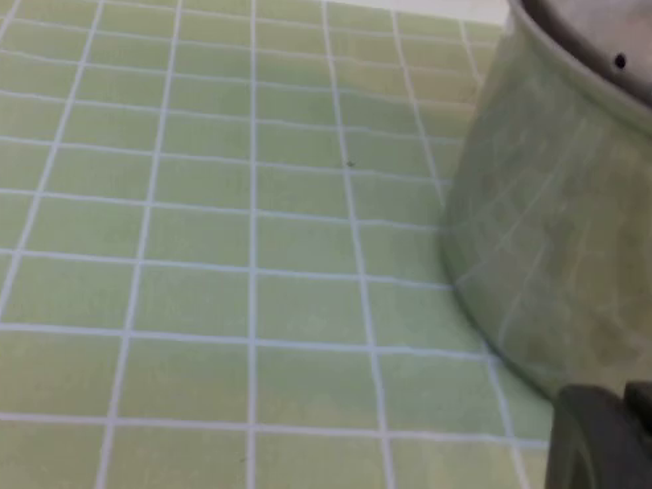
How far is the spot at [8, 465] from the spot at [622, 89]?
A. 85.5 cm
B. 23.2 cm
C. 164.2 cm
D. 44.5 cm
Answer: B
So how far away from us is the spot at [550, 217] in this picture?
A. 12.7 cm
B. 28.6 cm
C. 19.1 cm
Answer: B
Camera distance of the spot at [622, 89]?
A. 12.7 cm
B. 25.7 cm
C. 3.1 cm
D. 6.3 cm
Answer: B
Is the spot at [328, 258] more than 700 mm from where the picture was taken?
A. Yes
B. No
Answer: B
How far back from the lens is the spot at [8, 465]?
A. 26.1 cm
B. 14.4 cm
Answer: A
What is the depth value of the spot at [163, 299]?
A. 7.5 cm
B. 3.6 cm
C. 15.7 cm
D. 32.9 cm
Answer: D
